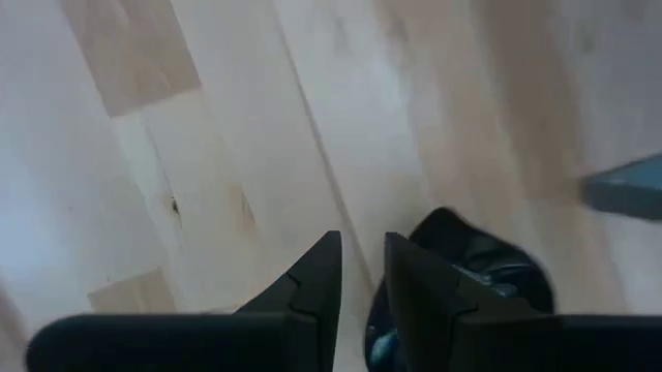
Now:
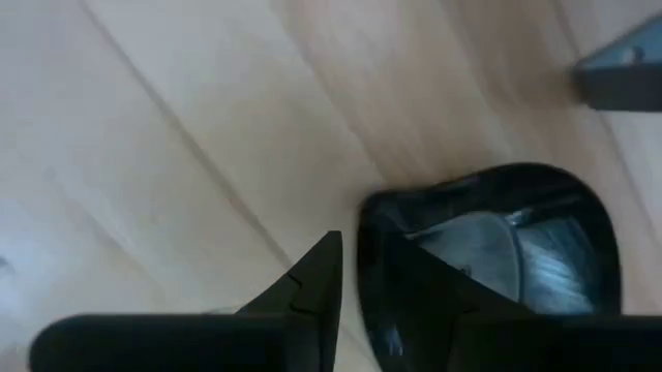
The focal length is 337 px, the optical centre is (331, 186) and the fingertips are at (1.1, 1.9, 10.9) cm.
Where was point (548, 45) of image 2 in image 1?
[566, 162]
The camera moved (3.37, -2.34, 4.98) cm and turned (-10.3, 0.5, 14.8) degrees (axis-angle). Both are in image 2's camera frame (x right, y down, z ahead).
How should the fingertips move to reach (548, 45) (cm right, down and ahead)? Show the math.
Same point in image 1: (566, 162)
Lens distortion: small
Without the rotation = (566, 162) rotated by (10.3, -0.5, -14.8) degrees = (550, 38)
Disparity in y = 38 − 45 = -7 px, too small to triangulate
Depth ≈ 10.8 cm
Right of the camera ≈ 7.1 cm
Down from the camera ≈ -4.6 cm
Offset = (right, down, depth) − fingertips = (7.1, -4.6, 10.8) − (1.1, 1.9, 10.9) = (6.0, -6.5, -0.1) cm
Between the fingers? no
